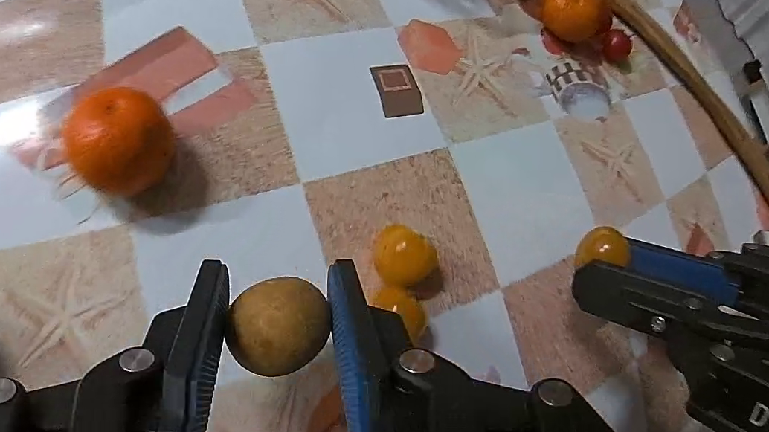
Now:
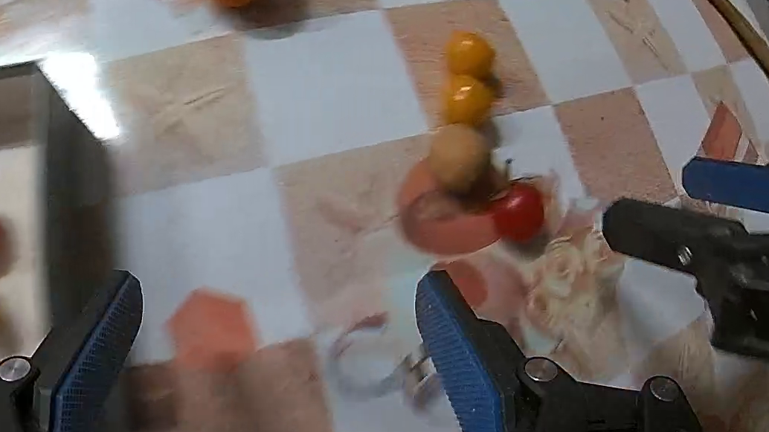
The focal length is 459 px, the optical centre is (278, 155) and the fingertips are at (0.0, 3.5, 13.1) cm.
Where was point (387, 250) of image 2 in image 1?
out of view
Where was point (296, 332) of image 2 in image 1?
out of view
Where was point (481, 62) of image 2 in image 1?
[417, 267]
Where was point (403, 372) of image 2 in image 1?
out of view
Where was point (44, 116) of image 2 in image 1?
out of view
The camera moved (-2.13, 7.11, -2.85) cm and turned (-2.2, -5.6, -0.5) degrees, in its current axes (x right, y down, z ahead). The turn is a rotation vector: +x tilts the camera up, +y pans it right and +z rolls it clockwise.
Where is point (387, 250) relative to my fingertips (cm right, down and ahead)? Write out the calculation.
In image 1: out of view, so can't triangulate
Depth: about 16.0 cm
Right of the camera = (x - centre x) * depth / focal length = (387 - 278) * 16.0 / 459 = 3.8 cm
Down from the camera = (y - centre y) * depth / focal length = (250 - 155) * 16.0 / 459 = 3.3 cm
From the fingertips = (right, down, depth) - fingertips = (3.8, 3.3, 16.0) - (0.0, 3.5, 13.1) = (3.8, -0.2, 2.9) cm
If I closed now, would that point be between the fingertips? no
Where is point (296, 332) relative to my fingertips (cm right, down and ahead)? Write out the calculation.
In image 1: out of view, so can't triangulate
Depth: about 14.9 cm
Right of the camera: about 0.6 cm
Down from the camera: about 6.1 cm
From the fingertips = (right, down, depth) - fingertips = (0.6, 6.1, 14.9) - (0.0, 3.5, 13.1) = (0.6, 2.6, 1.8) cm
If I closed now, would that point be between the fingertips? no
